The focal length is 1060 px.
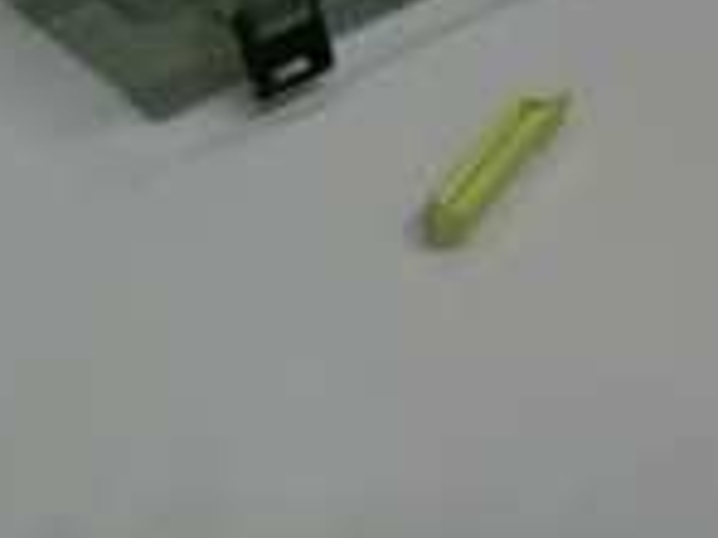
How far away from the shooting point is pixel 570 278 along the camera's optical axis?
26.5cm

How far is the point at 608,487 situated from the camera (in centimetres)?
22.4

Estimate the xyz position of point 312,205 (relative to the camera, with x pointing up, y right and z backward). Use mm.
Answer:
(16, -13, -276)

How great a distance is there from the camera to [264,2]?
0.937 ft

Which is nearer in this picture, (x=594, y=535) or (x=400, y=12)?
(x=594, y=535)

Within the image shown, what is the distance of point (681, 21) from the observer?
1.139ft

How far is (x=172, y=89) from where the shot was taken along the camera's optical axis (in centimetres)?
29.1

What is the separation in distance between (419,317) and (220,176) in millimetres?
69

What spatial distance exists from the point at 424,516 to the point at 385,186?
0.325ft

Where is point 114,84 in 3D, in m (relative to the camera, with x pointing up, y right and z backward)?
(0.053, -0.071, -0.300)

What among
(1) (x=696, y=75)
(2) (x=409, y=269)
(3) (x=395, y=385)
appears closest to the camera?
(3) (x=395, y=385)

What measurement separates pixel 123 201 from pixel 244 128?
1.71 inches

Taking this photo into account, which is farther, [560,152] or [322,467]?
[560,152]

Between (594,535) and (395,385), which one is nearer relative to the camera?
(594,535)

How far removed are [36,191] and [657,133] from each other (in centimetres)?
17.3

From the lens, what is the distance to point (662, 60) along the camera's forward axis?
13.04 inches

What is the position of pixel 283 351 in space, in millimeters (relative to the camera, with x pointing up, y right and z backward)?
(-19, -18, -241)

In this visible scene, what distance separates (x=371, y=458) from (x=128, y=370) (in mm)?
58

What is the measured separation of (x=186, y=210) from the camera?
0.886 feet

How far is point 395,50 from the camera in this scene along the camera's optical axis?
0.325 meters

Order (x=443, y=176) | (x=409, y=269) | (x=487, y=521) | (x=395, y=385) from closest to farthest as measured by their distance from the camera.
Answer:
(x=487, y=521) < (x=395, y=385) < (x=409, y=269) < (x=443, y=176)

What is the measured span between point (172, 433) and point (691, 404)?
0.116m

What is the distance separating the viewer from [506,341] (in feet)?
0.817
